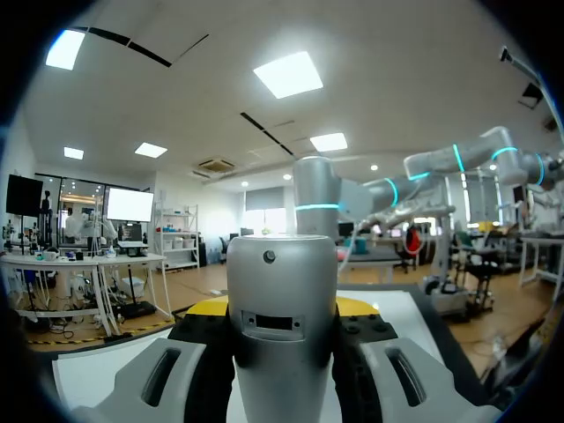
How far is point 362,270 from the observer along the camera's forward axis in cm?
369.2

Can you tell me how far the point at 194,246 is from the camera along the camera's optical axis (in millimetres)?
4671

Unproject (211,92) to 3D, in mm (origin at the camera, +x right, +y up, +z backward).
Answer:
(-891, 1512, -1738)

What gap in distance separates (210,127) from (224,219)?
3680mm

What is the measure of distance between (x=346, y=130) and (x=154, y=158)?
3920mm

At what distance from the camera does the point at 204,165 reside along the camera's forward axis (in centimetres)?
400.8

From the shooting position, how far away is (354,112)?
88.66 inches

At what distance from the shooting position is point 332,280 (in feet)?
0.257

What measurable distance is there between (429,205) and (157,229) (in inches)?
202.98

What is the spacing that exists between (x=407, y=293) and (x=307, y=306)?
27.57 inches

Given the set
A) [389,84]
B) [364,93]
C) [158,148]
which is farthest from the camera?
[158,148]

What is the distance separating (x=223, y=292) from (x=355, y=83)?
3588mm

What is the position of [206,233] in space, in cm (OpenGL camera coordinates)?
(-237.8, -45.2, -522.7)

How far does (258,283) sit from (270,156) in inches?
160.66

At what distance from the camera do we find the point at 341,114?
7.624 feet

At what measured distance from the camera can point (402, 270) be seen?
136.90 inches

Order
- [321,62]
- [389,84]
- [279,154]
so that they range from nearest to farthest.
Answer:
[321,62] < [389,84] < [279,154]

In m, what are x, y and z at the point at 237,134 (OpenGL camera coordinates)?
(-0.818, 1.405, -2.844)

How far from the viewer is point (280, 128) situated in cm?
276.8

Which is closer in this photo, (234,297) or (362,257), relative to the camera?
(234,297)

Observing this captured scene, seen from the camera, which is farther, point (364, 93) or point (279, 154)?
point (279, 154)

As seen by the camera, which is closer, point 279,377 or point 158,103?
point 279,377

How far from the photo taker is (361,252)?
1856mm
